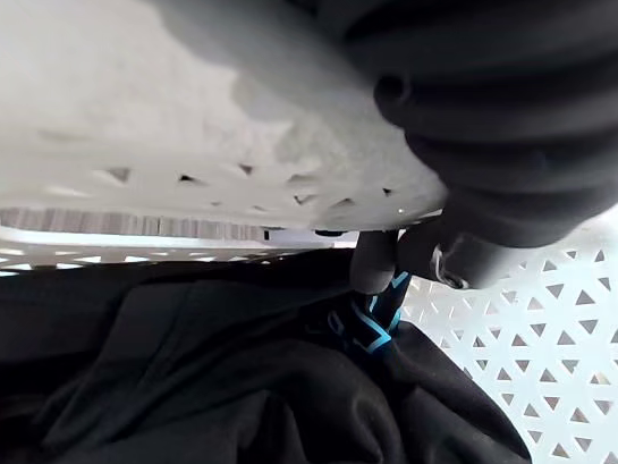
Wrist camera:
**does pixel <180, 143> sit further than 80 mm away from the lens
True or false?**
false

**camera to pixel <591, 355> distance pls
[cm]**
13.2 cm

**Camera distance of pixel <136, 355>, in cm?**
10.0 cm

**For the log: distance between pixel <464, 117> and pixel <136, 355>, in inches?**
4.0 in

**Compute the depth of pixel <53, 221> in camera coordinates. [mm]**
81 mm

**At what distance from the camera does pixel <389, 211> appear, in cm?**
9.0 cm

